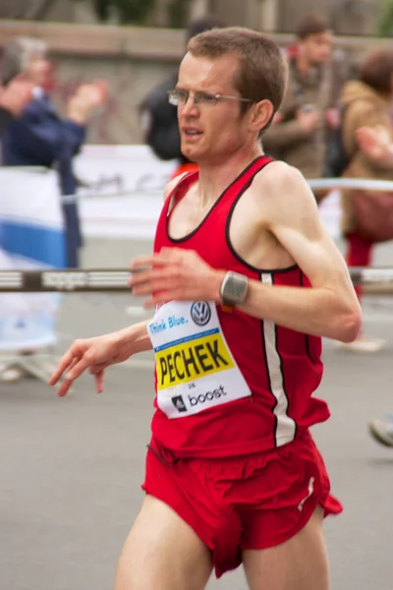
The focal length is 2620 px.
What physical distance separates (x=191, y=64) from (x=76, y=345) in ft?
2.87

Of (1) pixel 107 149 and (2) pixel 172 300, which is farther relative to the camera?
(1) pixel 107 149

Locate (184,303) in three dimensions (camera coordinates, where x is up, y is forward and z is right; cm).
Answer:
(-2, 584, -3)

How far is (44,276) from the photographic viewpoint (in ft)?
47.9

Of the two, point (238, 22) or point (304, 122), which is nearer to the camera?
point (304, 122)

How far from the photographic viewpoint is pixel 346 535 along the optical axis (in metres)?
9.71

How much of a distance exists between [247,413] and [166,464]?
10.2 inches

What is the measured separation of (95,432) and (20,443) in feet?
1.84

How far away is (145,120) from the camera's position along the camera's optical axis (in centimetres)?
1659

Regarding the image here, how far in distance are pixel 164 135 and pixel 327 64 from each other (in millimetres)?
4204

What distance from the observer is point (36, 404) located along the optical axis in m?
14.1

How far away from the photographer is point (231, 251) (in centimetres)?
566

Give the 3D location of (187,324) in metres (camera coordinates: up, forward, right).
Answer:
(-0.07, 5.88, -0.02)

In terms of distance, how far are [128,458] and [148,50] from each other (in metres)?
36.8

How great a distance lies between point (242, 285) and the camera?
5.46 m

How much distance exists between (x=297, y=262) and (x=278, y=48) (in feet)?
1.66

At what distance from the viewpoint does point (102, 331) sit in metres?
18.2

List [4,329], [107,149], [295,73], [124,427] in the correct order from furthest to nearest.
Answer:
1. [107,149]
2. [295,73]
3. [4,329]
4. [124,427]

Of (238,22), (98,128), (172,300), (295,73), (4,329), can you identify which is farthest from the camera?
(238,22)

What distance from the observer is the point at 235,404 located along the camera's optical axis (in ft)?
19.2

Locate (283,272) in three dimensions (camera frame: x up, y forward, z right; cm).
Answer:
(5, 570, 19)

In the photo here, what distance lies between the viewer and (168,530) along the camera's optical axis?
18.8 feet

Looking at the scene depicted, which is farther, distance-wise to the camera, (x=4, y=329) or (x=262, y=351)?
(x=4, y=329)
